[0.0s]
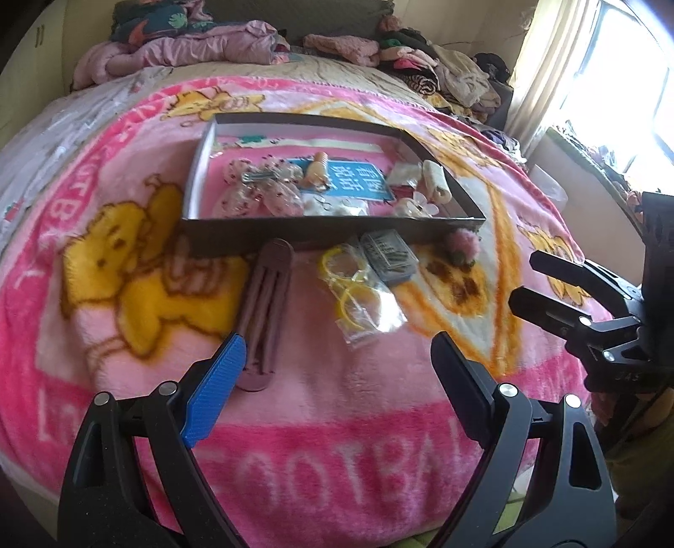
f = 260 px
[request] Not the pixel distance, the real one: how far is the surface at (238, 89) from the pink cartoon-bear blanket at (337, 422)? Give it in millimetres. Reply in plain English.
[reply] That's roughly 644mm.
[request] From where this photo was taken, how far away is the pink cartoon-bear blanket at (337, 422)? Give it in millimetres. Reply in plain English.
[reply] Maybe 144mm.
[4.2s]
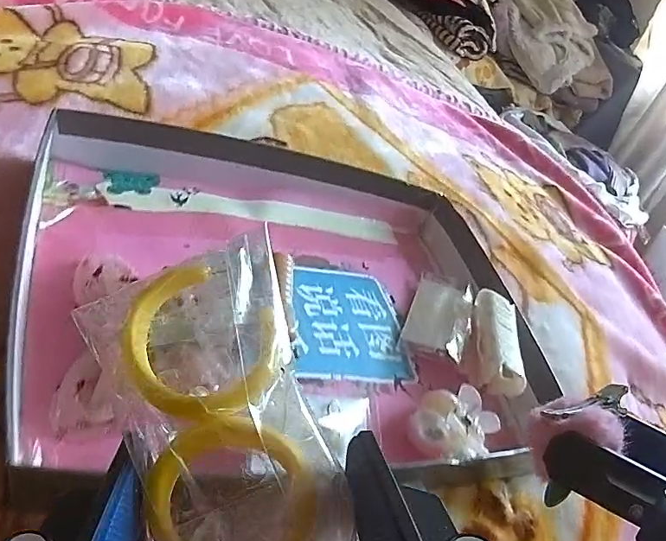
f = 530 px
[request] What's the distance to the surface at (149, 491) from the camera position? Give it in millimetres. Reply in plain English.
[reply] About 93mm.
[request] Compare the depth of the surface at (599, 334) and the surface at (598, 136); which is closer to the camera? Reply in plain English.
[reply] The surface at (599, 334) is nearer the lens.
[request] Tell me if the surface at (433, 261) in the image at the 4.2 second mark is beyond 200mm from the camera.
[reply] yes
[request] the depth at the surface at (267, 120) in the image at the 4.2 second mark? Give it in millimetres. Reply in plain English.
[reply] 468mm or so.
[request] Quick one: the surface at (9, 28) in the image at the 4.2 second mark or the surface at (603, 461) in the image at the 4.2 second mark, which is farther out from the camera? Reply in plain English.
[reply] Farther: the surface at (9, 28) in the image at the 4.2 second mark
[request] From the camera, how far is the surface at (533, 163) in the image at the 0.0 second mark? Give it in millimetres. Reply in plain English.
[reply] It's about 1298mm away.
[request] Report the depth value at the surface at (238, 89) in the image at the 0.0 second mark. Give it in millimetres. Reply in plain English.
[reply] I'd estimate 463mm.
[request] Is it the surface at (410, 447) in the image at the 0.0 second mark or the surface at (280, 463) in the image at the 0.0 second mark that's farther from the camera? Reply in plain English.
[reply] The surface at (410, 447) in the image at the 0.0 second mark.
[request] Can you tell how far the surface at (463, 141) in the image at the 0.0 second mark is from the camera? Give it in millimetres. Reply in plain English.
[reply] Roughly 582mm.
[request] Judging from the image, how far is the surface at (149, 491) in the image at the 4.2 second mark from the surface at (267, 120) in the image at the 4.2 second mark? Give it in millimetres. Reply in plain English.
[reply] Approximately 417mm.
